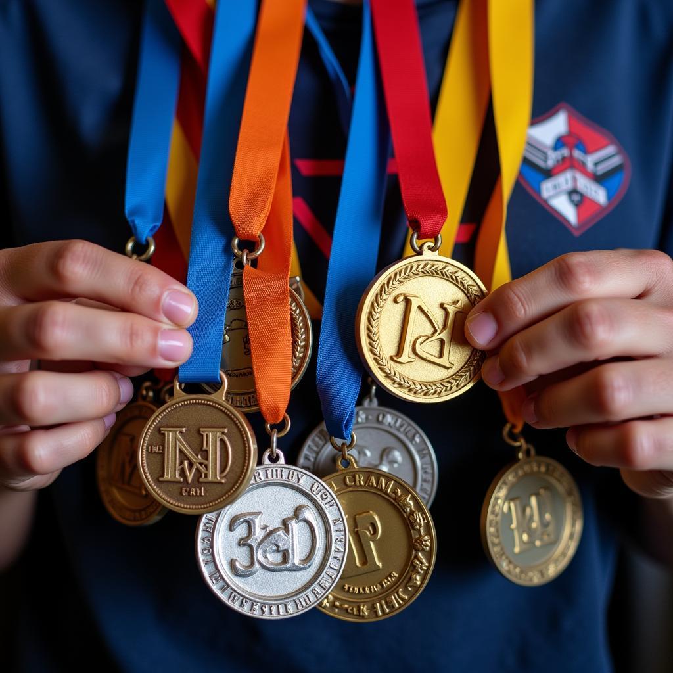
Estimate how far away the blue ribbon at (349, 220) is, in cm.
28.4
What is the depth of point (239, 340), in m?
0.282
